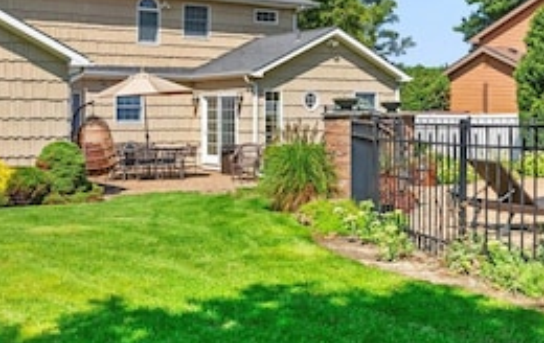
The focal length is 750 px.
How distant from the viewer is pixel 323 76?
21.0m

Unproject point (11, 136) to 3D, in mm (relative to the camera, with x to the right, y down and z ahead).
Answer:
(-5232, -690, 14576)

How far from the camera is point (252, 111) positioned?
66.4ft

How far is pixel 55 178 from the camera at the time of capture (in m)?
14.1

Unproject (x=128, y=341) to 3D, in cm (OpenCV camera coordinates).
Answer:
(-100, 118, 520)

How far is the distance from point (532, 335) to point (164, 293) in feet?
9.62

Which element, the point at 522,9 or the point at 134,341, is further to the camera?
the point at 522,9

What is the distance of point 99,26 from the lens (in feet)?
68.8

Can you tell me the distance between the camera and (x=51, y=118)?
1510 cm

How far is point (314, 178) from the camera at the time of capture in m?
11.5

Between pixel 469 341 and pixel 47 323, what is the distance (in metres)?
3.06

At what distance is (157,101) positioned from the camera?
845 inches

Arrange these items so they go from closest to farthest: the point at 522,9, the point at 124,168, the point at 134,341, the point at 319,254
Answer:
the point at 134,341 → the point at 319,254 → the point at 124,168 → the point at 522,9

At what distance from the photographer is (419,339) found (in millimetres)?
5412

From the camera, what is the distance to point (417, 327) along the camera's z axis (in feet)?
18.8

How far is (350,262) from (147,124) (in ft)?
45.5

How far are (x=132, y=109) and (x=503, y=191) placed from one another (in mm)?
13296

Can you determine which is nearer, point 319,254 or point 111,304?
point 111,304

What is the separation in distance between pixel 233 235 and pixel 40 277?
3.01 metres

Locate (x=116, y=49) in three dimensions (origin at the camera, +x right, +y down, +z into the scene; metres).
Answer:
(-4.54, -3.55, 21.27)

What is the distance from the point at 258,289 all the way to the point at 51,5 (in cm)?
1565

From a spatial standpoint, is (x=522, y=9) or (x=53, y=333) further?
(x=522, y=9)

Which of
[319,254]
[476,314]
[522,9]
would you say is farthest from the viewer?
[522,9]
